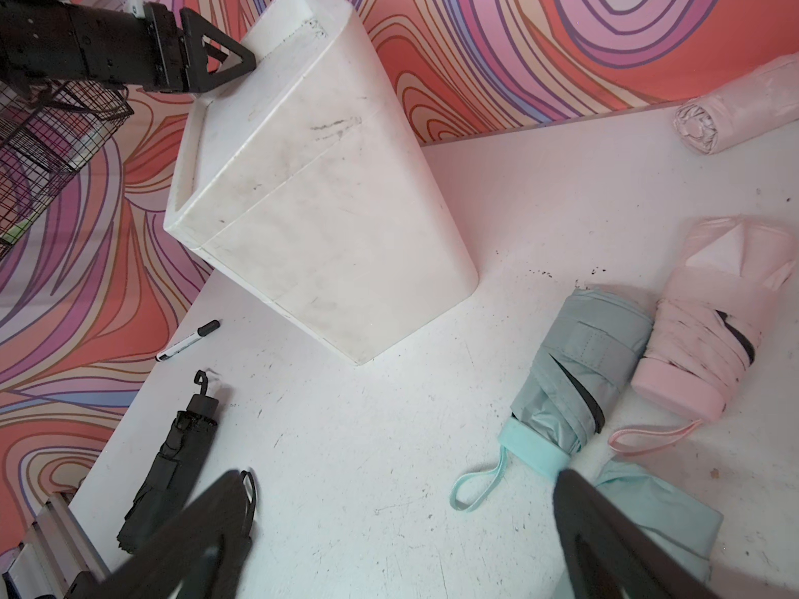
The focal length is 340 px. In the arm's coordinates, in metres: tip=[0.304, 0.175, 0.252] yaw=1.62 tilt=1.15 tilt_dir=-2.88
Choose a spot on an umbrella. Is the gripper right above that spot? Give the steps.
Umbrella: pixel (590, 351)
Spot straight below the gripper: (530, 541)
Error right in the image ≈ 0.078 m
Error up in the image ≈ 0.119 m
Image right, in the arm's axes = (cos(yaw), sin(yaw)) = (cos(1.62), sin(1.62)) = (-0.049, 0.999)
Image up, in the arm's axes = (-sin(yaw), cos(yaw)) = (-0.999, -0.049)
Move = error right * image right + error up * image up = 0.078 * (-0.049, 0.999) + 0.119 * (-0.999, -0.049) = (-0.123, 0.072) m
New position = tip + move = (0.304, 0.175) + (-0.123, 0.072) = (0.181, 0.247) m
Length of the move = sqrt((-0.123)^2 + 0.072^2) = 0.143 m
Lined up (within 0.02 m)? 0.143 >= 0.02, so no
